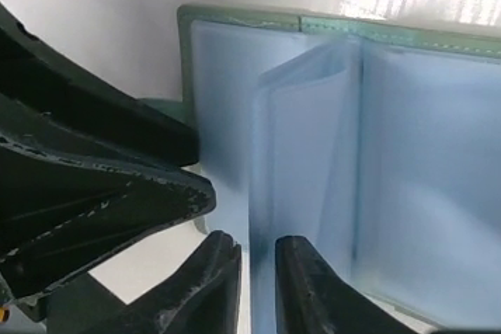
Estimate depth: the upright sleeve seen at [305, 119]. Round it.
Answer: I'd say 6 inches.
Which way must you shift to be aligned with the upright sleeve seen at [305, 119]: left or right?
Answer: For the upright sleeve seen at [305, 119], it's right.
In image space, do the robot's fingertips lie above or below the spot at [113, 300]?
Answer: In the photo, the robot's fingertips are above the spot at [113, 300].
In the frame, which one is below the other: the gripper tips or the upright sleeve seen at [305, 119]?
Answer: The gripper tips appear below the upright sleeve seen at [305, 119] in the frame.
